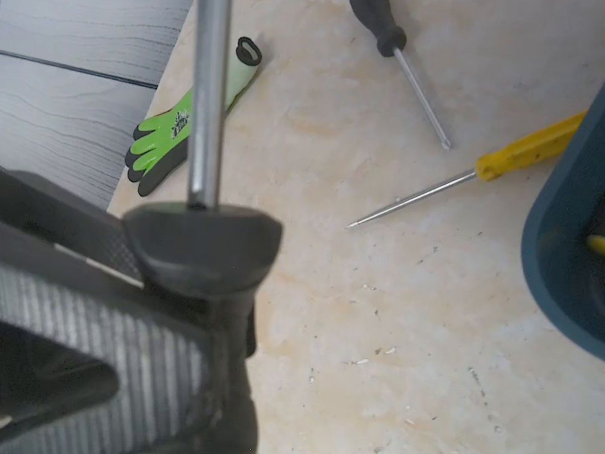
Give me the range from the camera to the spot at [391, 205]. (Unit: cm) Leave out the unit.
33.8
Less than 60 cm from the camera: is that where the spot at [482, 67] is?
yes
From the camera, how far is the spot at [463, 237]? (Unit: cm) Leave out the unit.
30.7
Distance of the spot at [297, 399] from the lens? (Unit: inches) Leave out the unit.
13.0
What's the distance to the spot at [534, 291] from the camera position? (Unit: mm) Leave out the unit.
218
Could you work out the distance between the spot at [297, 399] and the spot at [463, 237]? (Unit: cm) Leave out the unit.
15.9
